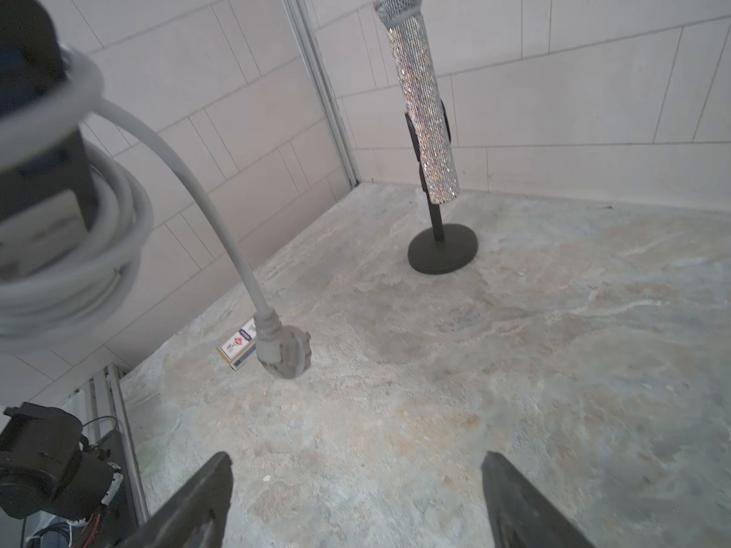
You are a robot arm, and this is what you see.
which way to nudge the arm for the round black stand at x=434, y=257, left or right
right
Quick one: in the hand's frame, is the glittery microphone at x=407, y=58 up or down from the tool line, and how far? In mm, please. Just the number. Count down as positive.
-147
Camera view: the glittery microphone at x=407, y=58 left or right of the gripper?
right
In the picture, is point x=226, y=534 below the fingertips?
yes
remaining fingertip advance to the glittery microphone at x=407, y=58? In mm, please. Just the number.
331
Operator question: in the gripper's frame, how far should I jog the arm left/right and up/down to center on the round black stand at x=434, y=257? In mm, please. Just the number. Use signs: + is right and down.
[123, 94]
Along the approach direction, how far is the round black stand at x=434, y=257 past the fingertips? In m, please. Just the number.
0.408
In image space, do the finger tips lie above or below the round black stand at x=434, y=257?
below
